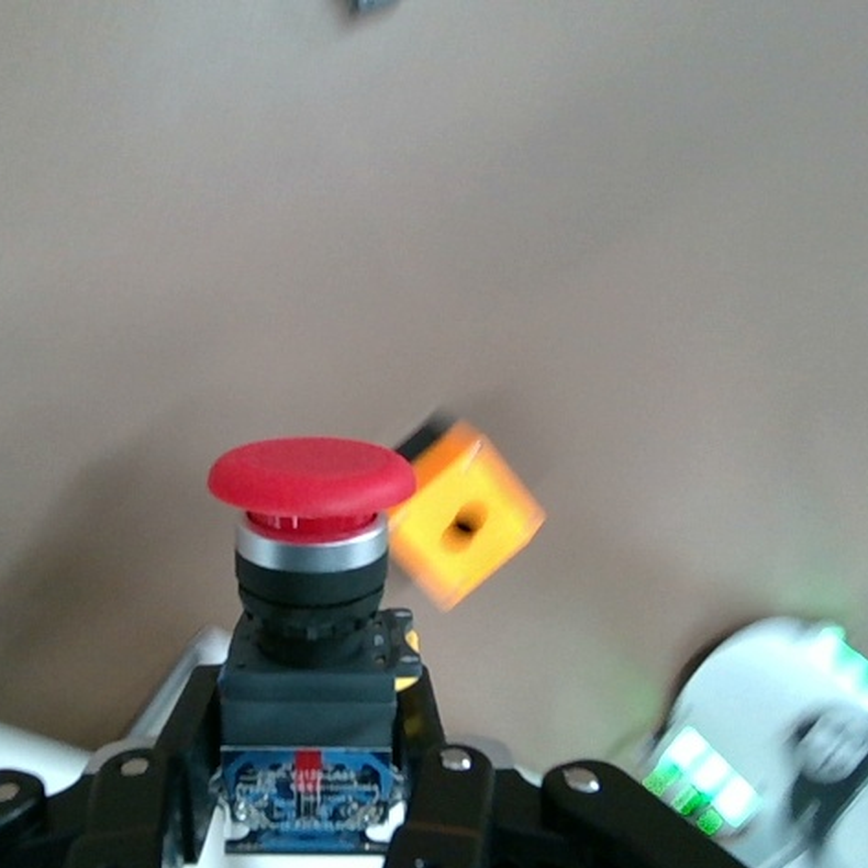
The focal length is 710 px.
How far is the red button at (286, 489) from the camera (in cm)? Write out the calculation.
Actual span ≈ 3.9 cm
Endpoints: (210, 489), (413, 489)
Span in the image = 413 - 210 = 203 px
Distance from the camera = focal length * actual span / span in the image = 710 * 3.9 / 203 = 13.6 cm
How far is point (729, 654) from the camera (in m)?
0.595
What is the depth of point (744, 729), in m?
0.558
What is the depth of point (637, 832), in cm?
9.6
